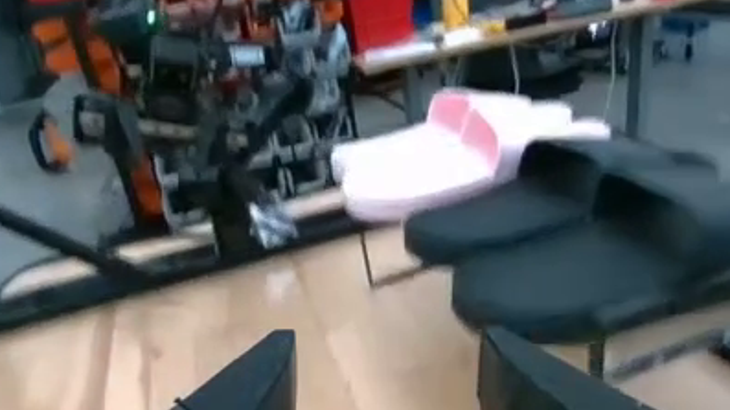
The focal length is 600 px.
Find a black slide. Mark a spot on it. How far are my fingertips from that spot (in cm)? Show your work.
Where the fingertips would meet: at (386, 352), depth ≈ 10.9 cm
Black slide: at (543, 201), depth ≈ 44.9 cm
Ahead = object depth - fingertip depth = 44.9 - 10.9 = 34.0 cm
Right of the fingertips ≈ 15.2 cm
Down from the fingertips ≈ -5.6 cm
Total distance = √(ahead² + right² + down²) = √(34.0² + 15.2² + (-5.6)²) = 37.7 cm
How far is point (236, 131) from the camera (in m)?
0.687
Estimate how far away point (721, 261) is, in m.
0.340
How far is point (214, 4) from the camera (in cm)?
219.1
